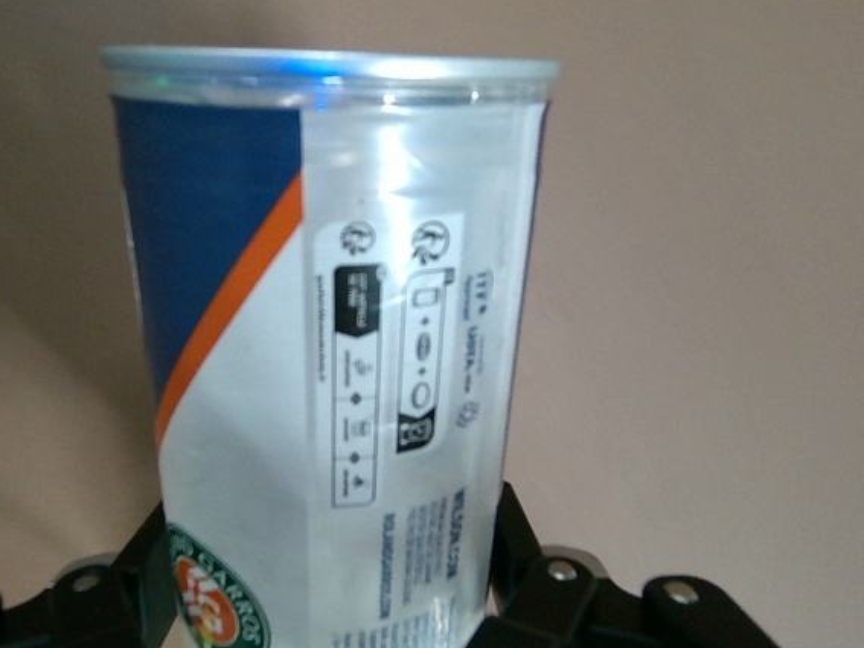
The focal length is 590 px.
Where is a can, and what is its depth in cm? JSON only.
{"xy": [331, 206], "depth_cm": 8.1}
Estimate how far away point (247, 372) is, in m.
0.09
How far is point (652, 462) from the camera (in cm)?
26.8
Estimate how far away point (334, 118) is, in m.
0.08
